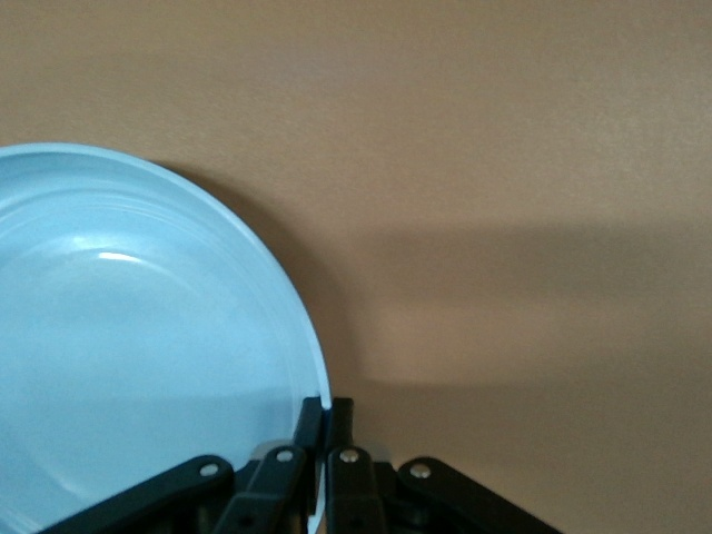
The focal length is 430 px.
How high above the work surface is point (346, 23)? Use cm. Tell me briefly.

Relative to the work surface, the height of point (346, 23) is 0.0 cm.

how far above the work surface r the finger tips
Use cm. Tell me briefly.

To bring its tips level with the work surface, the hand must descend 1.7 cm.

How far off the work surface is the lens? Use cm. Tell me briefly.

The lens's height over the work surface is 17.1 cm.

